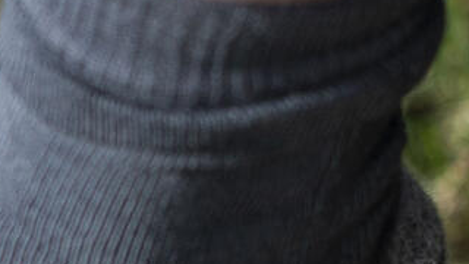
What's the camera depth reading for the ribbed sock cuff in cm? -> 46.6
